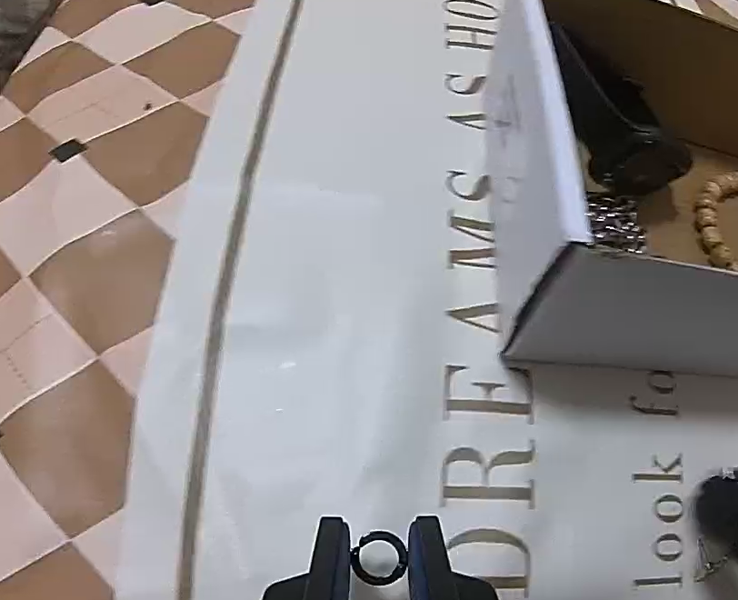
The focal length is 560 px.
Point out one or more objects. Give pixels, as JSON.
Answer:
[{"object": "small black ring", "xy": [380, 556]}]

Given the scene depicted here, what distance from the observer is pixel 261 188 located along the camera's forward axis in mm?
201

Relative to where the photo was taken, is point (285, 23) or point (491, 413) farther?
point (285, 23)

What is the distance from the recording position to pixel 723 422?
0.167 meters

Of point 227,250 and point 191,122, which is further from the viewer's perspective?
point 191,122

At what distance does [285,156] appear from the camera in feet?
0.684

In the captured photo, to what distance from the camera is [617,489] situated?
156 millimetres

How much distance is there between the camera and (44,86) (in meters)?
0.233

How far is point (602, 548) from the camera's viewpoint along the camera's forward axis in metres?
0.147

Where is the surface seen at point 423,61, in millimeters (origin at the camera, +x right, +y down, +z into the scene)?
(24, -110, 238)

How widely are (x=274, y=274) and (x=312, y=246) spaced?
16 mm

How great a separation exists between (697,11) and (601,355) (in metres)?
0.289

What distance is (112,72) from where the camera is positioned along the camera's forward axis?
0.771ft

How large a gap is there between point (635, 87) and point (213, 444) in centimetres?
20.4

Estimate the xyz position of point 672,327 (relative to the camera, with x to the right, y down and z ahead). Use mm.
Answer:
(85, 5, 141)

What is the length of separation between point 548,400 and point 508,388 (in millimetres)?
14

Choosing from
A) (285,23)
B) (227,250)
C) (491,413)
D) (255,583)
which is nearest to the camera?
(255,583)

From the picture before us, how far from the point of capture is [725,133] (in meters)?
0.212
